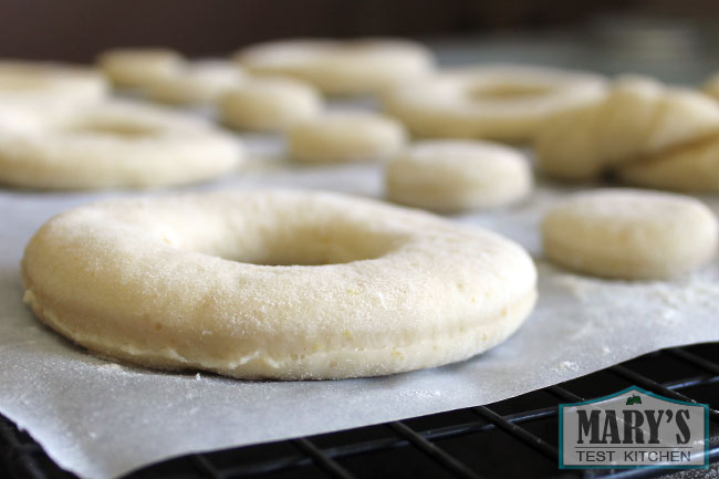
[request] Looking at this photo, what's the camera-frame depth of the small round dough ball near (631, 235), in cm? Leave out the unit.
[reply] 27.9
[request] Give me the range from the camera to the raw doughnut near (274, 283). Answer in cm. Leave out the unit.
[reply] 23.2
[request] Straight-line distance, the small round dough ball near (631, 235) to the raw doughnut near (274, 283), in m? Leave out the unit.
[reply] 0.087
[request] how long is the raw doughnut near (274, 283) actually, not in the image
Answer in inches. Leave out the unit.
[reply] 3.6
